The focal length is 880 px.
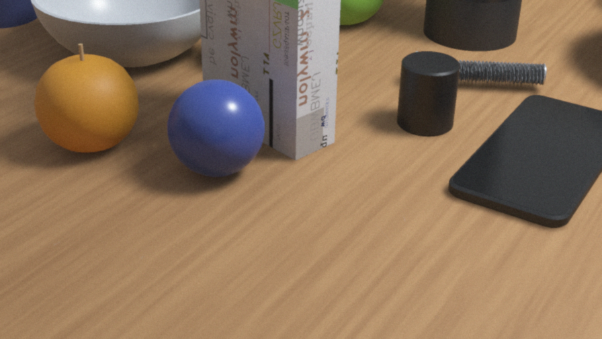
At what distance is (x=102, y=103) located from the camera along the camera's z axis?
51.4 cm

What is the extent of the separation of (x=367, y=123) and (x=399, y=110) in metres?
0.023

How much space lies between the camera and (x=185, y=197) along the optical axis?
0.505 m

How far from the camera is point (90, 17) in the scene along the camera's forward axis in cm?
70.4

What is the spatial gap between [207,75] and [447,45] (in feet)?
0.718

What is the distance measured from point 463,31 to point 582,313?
12.60 inches

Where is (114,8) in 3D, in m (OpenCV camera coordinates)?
(-0.151, -0.131, 0.716)

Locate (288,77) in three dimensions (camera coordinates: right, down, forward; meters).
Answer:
(-0.007, -0.054, 0.519)

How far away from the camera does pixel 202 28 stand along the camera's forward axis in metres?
0.565

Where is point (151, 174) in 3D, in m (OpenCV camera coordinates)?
(-0.089, 0.003, 0.526)

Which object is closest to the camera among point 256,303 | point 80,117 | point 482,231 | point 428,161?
point 256,303

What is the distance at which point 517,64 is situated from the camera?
628 mm

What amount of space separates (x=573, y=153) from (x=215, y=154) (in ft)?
0.722

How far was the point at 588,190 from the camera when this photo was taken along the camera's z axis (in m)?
0.514

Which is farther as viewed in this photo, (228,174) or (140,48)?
(140,48)

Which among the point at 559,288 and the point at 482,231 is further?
the point at 482,231

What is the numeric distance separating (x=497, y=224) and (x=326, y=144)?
0.411ft

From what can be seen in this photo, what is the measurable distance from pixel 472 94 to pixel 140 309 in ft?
1.025

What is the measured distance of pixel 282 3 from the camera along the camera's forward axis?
0.500 metres

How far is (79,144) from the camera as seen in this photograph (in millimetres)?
524

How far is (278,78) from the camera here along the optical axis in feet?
1.726

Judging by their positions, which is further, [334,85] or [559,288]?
[334,85]

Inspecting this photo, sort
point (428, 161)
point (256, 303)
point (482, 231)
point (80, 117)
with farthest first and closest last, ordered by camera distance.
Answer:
1. point (428, 161)
2. point (80, 117)
3. point (482, 231)
4. point (256, 303)
